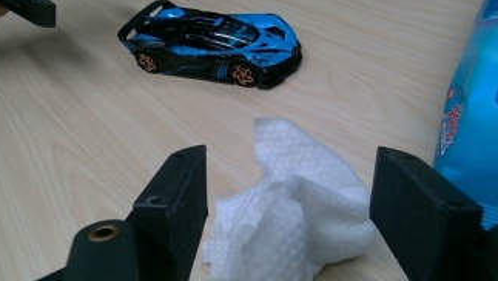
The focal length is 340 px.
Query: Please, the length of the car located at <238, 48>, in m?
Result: It's about 0.155 m long.
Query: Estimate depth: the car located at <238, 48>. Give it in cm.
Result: About 25.1 cm from the camera.
